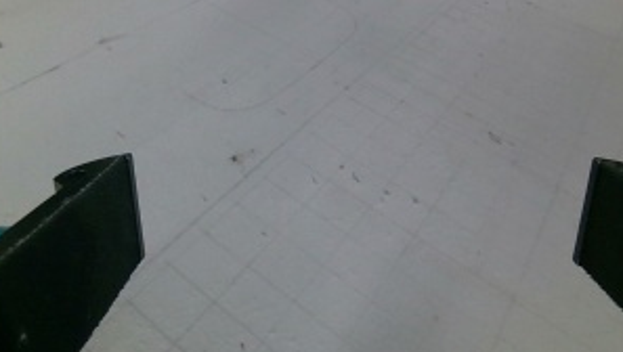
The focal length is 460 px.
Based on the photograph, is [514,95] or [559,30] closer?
[514,95]

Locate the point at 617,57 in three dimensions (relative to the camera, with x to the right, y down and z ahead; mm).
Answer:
(237, -92, 344)

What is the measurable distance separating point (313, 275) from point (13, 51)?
0.206 metres

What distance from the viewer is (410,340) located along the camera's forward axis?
0.176 meters

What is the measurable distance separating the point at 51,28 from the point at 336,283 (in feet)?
0.735

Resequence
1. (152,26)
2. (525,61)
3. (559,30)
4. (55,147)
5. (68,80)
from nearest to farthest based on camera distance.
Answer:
(55,147)
(68,80)
(152,26)
(525,61)
(559,30)

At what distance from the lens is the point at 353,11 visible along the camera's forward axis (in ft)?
1.080

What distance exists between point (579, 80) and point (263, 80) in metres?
0.224

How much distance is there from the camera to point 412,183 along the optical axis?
228 millimetres

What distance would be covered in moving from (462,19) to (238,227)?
0.255m

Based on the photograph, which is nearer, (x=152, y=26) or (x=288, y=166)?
(x=288, y=166)

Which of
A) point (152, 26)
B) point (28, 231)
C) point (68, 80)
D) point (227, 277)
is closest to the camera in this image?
point (28, 231)

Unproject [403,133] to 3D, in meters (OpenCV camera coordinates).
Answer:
(0.051, -0.024, 0.252)

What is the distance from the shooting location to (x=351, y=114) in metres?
0.255

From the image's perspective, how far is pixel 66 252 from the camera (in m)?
0.069

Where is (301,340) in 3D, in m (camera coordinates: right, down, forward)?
(-0.004, 0.060, 0.170)

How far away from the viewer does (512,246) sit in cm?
21.2

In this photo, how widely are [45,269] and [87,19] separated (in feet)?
0.842

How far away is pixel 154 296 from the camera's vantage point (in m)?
0.172

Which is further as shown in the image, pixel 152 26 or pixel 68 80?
pixel 152 26

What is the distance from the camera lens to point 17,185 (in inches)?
7.60

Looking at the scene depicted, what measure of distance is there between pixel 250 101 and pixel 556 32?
0.867ft

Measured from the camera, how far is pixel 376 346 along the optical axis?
6.80 inches
